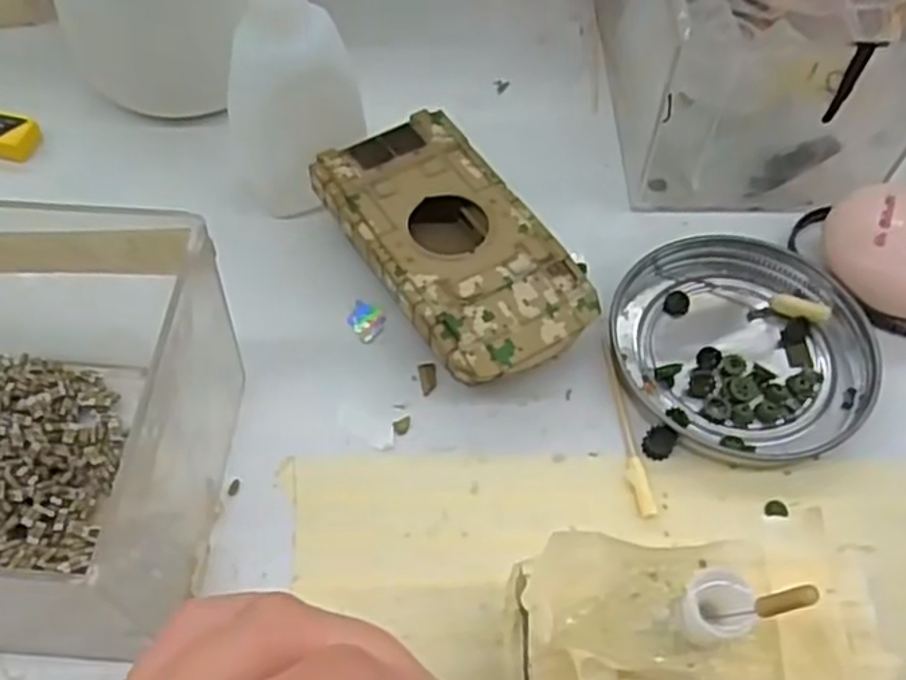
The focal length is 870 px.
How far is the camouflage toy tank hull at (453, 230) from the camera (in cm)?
27.3
